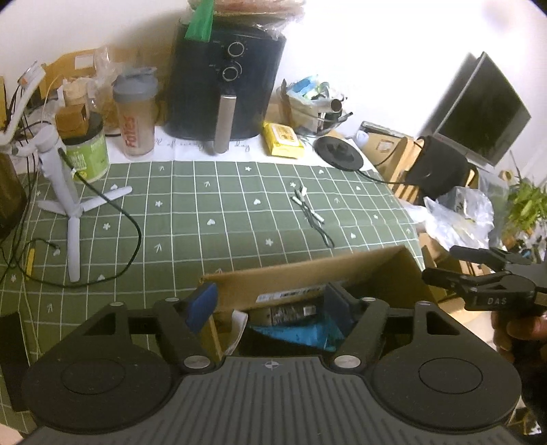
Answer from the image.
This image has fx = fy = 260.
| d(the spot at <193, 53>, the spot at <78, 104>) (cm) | 23.8 |
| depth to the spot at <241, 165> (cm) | 55.9 |
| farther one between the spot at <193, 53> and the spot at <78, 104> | spot at <193, 53> |
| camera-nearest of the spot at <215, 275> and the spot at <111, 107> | spot at <215, 275> |
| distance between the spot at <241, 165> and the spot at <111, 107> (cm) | 36.8 |
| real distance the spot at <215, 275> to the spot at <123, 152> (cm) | 44.7 |
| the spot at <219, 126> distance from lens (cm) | 48.1 |
